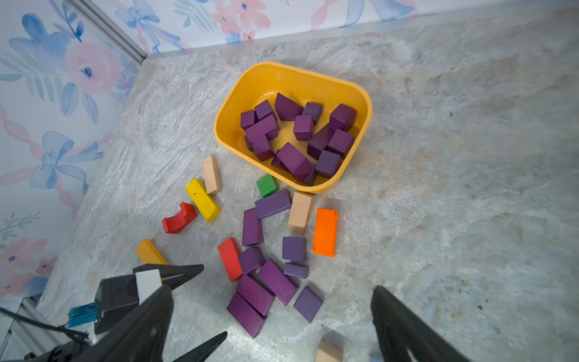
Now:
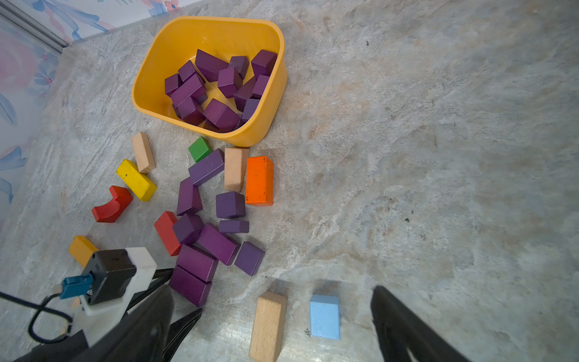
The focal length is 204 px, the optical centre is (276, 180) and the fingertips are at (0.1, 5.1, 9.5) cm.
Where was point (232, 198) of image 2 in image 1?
[300, 243]
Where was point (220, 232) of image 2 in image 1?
[284, 273]
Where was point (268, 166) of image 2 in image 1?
[337, 219]
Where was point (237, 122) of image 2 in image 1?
[311, 171]
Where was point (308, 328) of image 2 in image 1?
out of view
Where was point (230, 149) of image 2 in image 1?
[300, 194]
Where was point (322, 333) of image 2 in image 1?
out of view
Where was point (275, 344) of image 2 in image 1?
out of view
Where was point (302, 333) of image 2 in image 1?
out of view
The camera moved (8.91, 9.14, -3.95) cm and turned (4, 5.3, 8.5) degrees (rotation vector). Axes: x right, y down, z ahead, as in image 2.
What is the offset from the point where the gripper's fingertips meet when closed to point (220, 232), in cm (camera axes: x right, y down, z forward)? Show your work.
In image 1: (284, 273)
Lens distortion: small
Without the rotation = (284, 273) rotated by (-4, -5.3, -8.5) degrees = (280, 290)
Shift in x = 280 − 220 = 60 px
Pixels from centre = 280 − 276 = 4 px
Depth = (focal length × move right − pixels from centre × move ahead) / shift = (204 × 8.91 − 4 × (-3.95)) / 60 = (1817.64 − (-15.8)) / 60 = 1833.44 / 60 = 30.6 cm
Right of the camera ≈ -8.4 cm
Down from the camera ≈ 7.3 cm
Offset = (right, down, depth) − fingertips = (-8.4, 7.3, 30.6) − (0.1, 5.1, 9.5) = (-8.5, 2.2, 21.1) cm
If I closed now, would that point be between the fingertips? no
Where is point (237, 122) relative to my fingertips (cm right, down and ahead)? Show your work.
In image 1: (311, 171)
Lens distortion: small
Without the rotation = (311, 171) rotated by (-4, -5.3, -8.5) degrees = (291, 182)
Shift in y = 182 − 122 = 60 px
Pixels from centre = 182 − 180 = 2 px
Depth = (focal length × move down − pixels from centre × move ahead) / shift = (204 × 9.14 − 2 × (-3.95)) / 60 = (1864.56 − (-7.9)) / 60 = 1872.46 / 60 = 31.2 cm
Right of the camera ≈ -5.9 cm
Down from the camera ≈ -8.4 cm
Offset = (right, down, depth) − fingertips = (-5.9, -8.4, 31.2) − (0.1, 5.1, 9.5) = (-6.0, -13.5, 21.7) cm
If I closed now, would that point be between the fingertips? no
